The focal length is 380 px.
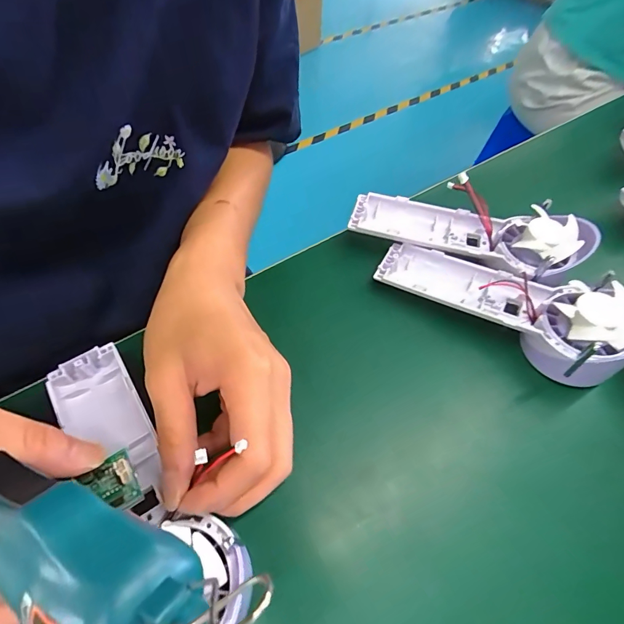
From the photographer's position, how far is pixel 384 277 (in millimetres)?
289

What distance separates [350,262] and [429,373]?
0.130 meters

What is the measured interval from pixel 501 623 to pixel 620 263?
362 mm

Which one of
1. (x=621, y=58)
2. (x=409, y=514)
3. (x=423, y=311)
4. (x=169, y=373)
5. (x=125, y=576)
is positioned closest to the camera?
(x=125, y=576)

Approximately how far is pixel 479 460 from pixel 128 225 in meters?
0.368

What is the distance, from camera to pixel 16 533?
0.371ft

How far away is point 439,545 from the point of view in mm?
408

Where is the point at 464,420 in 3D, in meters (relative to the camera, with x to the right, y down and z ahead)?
(0.141, 0.099, 0.351)

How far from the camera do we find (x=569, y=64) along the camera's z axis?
2.313 ft

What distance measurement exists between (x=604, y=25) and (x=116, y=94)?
844 millimetres

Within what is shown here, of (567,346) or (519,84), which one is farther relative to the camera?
(519,84)

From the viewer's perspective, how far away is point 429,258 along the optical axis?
296 millimetres

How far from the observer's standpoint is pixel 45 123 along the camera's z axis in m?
0.207

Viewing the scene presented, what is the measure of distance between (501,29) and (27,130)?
278.4 cm

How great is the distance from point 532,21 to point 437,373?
2555 millimetres

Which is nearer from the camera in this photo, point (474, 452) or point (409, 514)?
point (474, 452)

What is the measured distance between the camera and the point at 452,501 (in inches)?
15.34

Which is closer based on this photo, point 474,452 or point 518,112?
point 474,452

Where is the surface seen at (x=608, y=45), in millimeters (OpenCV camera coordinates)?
(524, -471, 674)

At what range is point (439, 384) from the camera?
359 mm

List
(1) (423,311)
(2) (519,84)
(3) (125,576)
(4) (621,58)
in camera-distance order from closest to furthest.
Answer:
(3) (125,576) → (1) (423,311) → (4) (621,58) → (2) (519,84)

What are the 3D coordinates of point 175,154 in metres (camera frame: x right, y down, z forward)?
(-0.099, -0.114, 0.276)

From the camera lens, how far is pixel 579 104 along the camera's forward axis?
0.718 metres
